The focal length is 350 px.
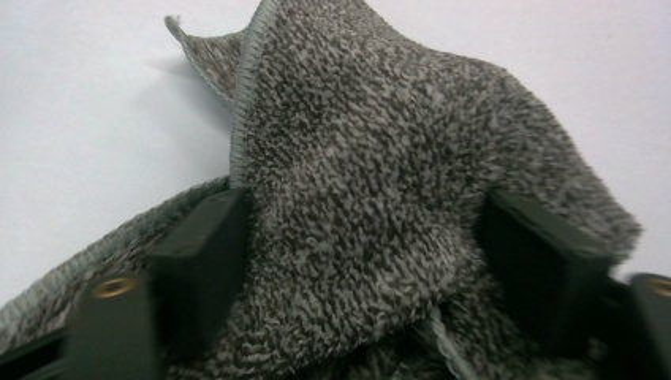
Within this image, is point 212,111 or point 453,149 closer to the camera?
point 453,149

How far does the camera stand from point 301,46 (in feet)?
0.289

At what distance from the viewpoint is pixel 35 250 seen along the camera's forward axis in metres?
0.101

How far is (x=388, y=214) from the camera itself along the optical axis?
0.082 meters

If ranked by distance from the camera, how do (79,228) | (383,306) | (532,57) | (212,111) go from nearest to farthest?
(383,306), (79,228), (212,111), (532,57)

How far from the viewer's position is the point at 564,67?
0.178m

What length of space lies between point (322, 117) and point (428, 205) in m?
0.034

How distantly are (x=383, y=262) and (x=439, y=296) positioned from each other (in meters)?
0.015

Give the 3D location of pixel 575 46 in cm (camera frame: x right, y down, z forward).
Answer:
(13.3, -7.9, 18.9)

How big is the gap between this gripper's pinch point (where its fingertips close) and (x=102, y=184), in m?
0.087

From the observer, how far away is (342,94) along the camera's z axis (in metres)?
0.087

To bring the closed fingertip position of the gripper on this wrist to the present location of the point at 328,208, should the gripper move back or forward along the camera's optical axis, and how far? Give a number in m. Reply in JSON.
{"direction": "back", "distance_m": 0.032}

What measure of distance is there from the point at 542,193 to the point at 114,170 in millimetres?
133

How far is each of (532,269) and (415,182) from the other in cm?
3.1

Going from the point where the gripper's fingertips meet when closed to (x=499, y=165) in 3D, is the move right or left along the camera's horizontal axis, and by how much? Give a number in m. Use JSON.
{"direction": "right", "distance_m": 0.034}

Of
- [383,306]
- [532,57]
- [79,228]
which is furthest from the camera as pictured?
[532,57]

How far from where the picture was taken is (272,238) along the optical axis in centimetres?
8.3

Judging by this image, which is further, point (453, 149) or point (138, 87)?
point (138, 87)

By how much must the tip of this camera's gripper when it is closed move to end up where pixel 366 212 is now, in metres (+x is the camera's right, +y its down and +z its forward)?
(-0.001, -0.001, -0.031)

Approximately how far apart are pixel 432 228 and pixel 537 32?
171 mm

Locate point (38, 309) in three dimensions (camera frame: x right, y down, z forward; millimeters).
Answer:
(-63, 26, 73)

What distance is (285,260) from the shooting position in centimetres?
8.1

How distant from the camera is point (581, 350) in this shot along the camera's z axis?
6.9 centimetres

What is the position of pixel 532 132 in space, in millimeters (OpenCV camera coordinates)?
(52, -15, 90)

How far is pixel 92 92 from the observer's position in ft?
0.441

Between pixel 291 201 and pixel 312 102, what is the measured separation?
26 mm

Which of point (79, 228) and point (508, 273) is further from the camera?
point (79, 228)
